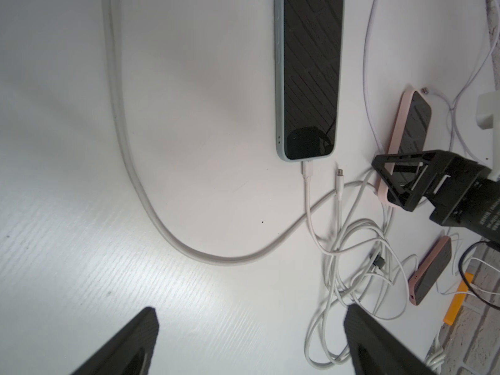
> Right or left: which way to slide the gripper toward the pale blue case @ (278, 97)?
right
> Determine whether the loose connector @ (339, 171) is positioned to the right of the gripper in the frame.
yes
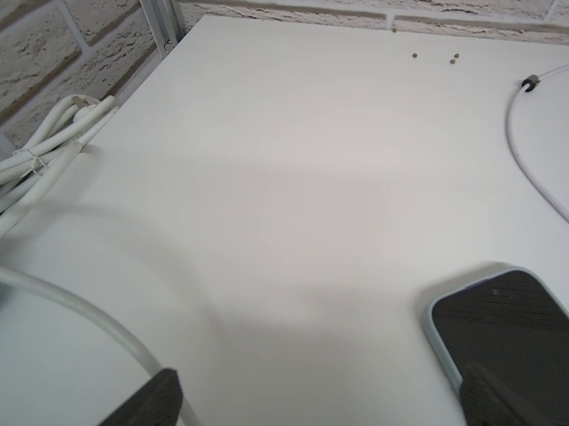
> Right or left: which way to slide the gripper toward the pale-cased phone @ (548, 356)?
right
